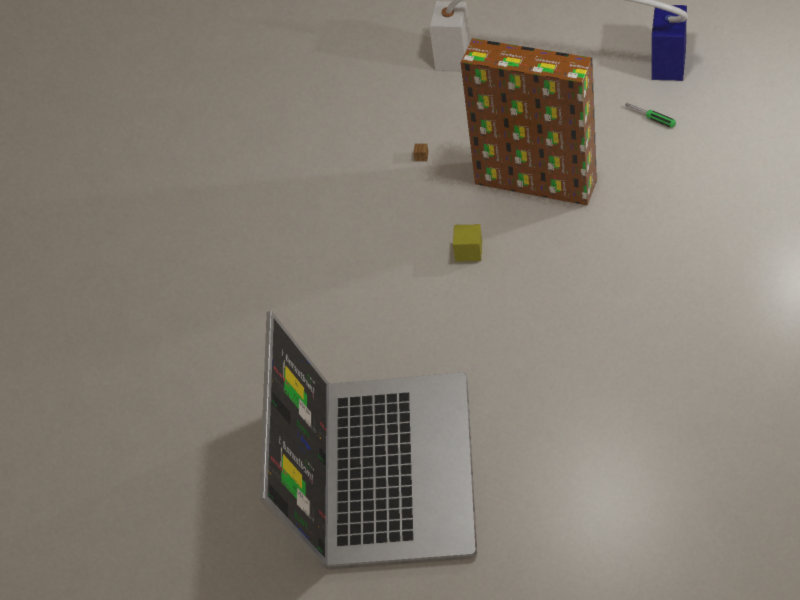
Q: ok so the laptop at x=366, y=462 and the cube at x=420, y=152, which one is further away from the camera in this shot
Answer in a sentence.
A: Between the laptop at x=366, y=462 and the cube at x=420, y=152, the greater distance from the camera belongs to the cube.
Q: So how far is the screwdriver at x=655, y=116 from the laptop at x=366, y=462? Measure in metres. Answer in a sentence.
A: A straight line from the screwdriver at x=655, y=116 to the laptop at x=366, y=462 would be 0.83 m long.
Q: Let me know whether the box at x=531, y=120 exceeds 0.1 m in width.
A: Yes.
